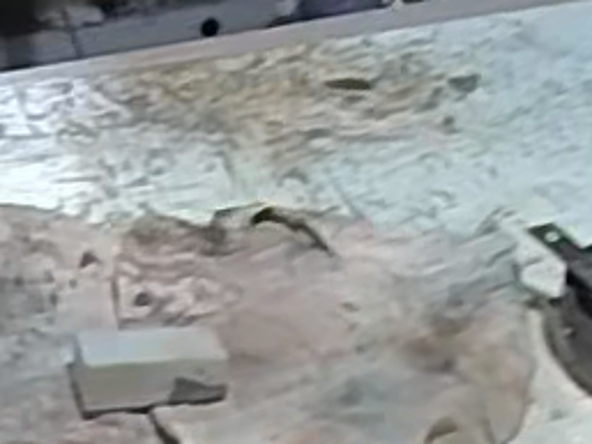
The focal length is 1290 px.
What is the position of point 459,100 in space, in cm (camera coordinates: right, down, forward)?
(10.8, -8.3, 90.2)

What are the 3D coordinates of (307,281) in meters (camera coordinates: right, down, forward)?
(0.005, 0.031, 0.696)

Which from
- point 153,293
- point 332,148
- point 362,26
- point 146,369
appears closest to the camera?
point 146,369

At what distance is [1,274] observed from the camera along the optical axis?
687 millimetres

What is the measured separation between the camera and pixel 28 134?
0.86 meters

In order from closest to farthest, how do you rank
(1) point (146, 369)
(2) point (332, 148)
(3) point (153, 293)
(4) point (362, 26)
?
1. (1) point (146, 369)
2. (3) point (153, 293)
3. (2) point (332, 148)
4. (4) point (362, 26)

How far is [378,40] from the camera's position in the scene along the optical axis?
3.195 feet

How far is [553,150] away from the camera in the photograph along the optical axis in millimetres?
852

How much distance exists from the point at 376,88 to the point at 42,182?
24.7 centimetres

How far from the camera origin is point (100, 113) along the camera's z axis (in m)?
0.89

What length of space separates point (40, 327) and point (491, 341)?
0.746 ft

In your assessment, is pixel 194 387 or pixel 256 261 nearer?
pixel 194 387

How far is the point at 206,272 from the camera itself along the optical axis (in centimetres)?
68.7

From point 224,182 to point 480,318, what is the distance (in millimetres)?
220

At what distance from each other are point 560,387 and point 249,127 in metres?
0.30

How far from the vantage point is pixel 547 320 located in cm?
70.8

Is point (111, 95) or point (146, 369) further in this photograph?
point (111, 95)

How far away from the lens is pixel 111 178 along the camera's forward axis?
817mm

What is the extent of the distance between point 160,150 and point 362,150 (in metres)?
0.13

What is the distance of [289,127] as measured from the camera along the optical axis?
34.44 inches

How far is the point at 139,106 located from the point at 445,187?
221 millimetres

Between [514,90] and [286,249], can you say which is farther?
[514,90]

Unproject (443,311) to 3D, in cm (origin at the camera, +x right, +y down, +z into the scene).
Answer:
(7.2, 4.5, 67.2)
